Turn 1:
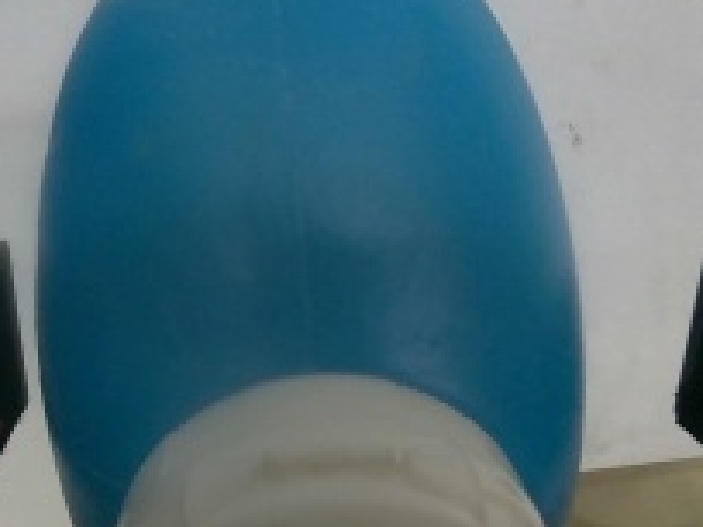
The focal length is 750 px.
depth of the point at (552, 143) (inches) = 9.0
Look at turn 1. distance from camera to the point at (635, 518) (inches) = 17.1
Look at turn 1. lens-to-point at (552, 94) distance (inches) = 8.7
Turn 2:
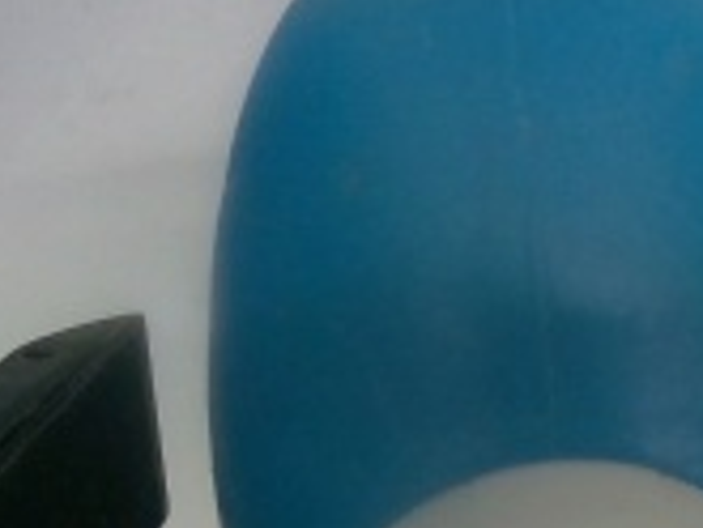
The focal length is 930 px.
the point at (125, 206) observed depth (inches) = 9.1
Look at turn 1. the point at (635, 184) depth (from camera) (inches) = 9.3
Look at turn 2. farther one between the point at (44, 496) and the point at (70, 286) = point at (70, 286)
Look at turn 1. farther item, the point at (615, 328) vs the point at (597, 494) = point at (597, 494)
